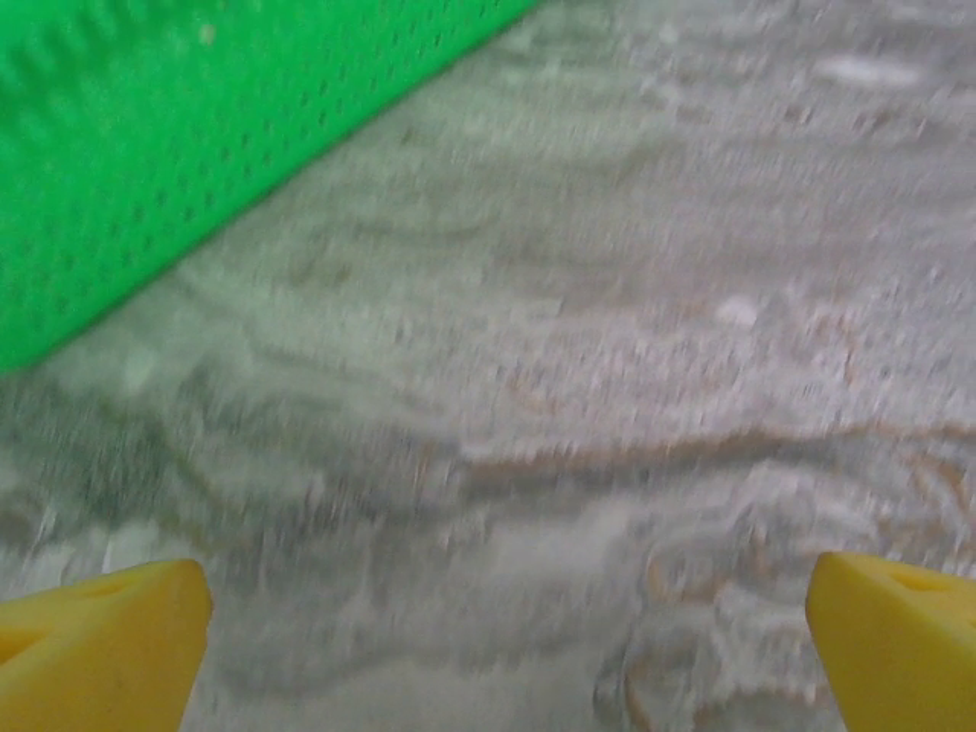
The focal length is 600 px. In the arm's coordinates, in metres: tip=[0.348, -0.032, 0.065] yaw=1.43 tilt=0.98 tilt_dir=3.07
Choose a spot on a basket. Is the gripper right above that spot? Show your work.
Basket: pixel (183, 138)
Where the gripper would land: (525, 630)
Gap right in the image ~ -0.083 m
Gap up in the image ~ 0.111 m
Image right, in the arm's axes = (cos(yaw), sin(yaw)) = (cos(1.43), sin(1.43)) = (0.140, 0.990)
Image up, in the arm's axes = (-sin(yaw), cos(yaw)) = (-0.990, 0.140)
Move = gap right * image right + gap up * image up = -0.083 * (0.140, 0.990) + 0.111 * (-0.990, 0.140) = (-0.122, -0.067) m
Target = tip + move = (0.348, -0.032) + (-0.122, -0.067) = (0.226, -0.099) m
Distance to move = sqrt((-0.122)**2 + (-0.067)**2) = 0.139 m
Lined up (within 0.02 m)? 0.139 >= 0.02, so no
